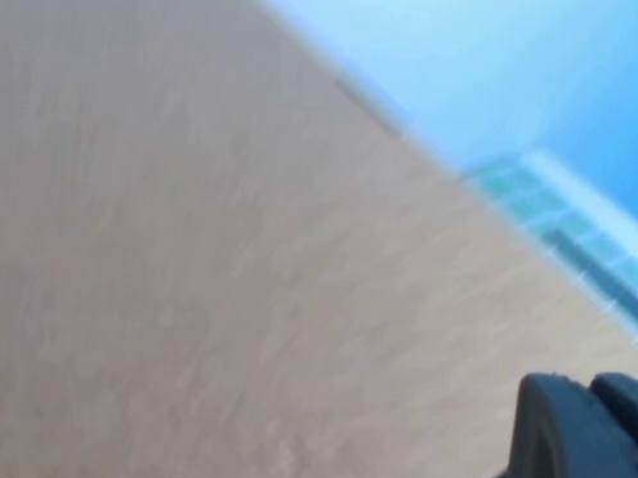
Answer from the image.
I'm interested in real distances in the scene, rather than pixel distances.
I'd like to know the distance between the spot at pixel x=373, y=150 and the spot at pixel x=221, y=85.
0.077 meters
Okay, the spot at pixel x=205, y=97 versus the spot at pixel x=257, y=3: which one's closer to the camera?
the spot at pixel x=205, y=97
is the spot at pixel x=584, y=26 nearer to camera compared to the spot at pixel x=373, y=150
no
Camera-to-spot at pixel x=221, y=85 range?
0.362 meters
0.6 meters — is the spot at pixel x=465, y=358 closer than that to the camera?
yes
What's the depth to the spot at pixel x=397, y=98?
0.708 meters
